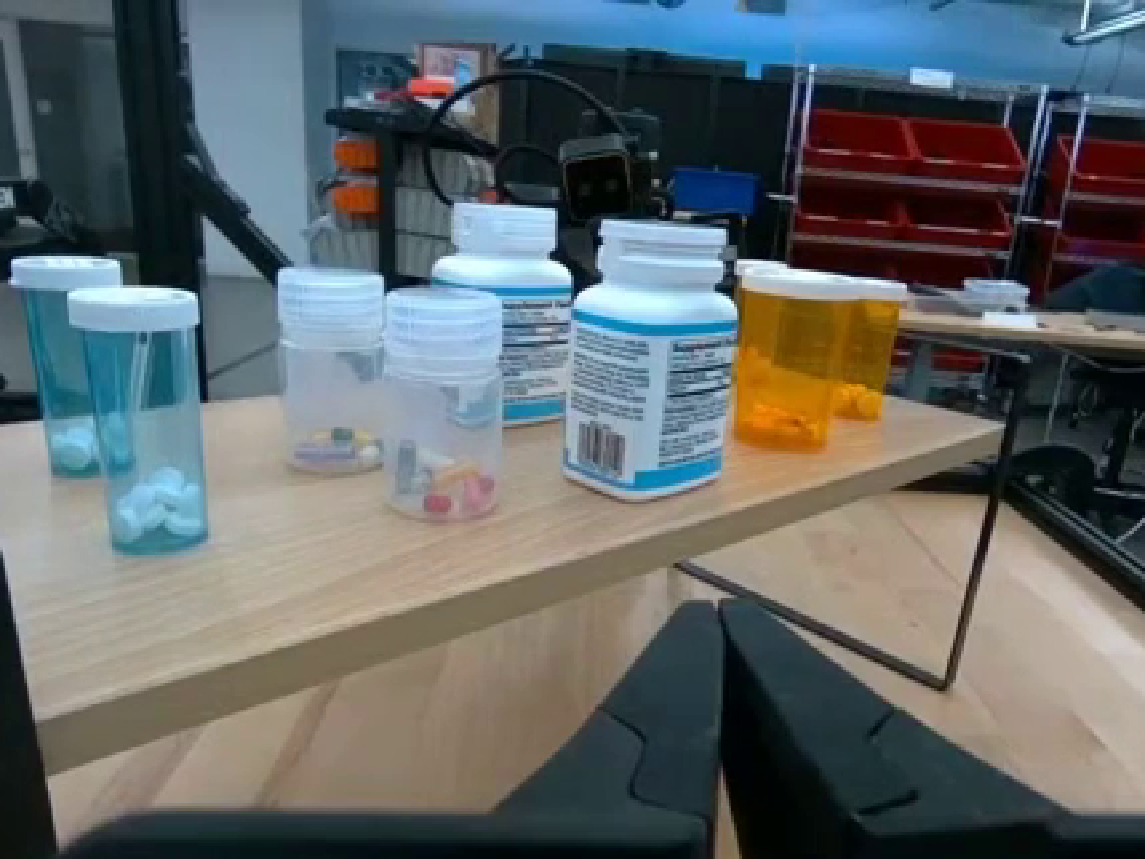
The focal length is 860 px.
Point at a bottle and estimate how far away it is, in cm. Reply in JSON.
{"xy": [652, 321], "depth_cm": 24.8}
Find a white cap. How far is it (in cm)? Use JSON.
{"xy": [105, 308], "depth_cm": 18.7}
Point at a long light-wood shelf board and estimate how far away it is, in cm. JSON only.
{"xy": [324, 585], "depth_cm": 19.5}
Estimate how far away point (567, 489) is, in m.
0.269
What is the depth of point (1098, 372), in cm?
306.1
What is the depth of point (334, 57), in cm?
460.0
